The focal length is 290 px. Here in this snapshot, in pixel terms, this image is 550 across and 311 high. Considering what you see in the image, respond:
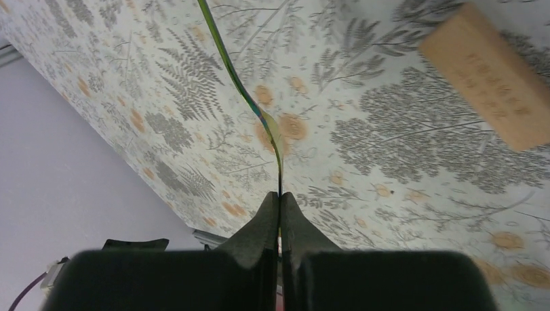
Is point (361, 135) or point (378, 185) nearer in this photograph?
point (361, 135)

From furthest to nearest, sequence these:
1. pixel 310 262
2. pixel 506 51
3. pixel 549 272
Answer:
pixel 549 272 > pixel 506 51 > pixel 310 262

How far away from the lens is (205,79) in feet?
1.024

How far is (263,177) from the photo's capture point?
0.384 meters

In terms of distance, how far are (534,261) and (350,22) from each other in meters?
0.213

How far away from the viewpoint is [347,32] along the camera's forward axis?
0.178 meters

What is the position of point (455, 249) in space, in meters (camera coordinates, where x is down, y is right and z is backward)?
(0.082, 0.156, -0.247)

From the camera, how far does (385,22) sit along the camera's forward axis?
0.160 m

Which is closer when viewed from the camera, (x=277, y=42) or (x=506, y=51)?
(x=506, y=51)

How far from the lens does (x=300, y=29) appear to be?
0.648 ft

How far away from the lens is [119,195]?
909mm

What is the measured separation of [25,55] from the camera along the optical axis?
0.759 m

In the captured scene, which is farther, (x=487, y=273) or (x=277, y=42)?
(x=487, y=273)

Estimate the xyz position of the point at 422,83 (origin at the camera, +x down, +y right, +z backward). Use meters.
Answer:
(-0.043, 0.087, -0.169)

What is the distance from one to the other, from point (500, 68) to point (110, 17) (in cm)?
38.9

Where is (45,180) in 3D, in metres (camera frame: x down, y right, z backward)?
(0.069, -0.633, -0.814)

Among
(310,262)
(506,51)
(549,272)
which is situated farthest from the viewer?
(549,272)

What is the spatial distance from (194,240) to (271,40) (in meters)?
0.931

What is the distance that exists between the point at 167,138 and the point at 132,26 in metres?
0.215

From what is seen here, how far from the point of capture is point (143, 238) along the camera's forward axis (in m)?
0.934

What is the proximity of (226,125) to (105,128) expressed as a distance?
0.556 m

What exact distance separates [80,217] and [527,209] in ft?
3.263

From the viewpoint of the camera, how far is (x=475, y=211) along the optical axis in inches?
8.14
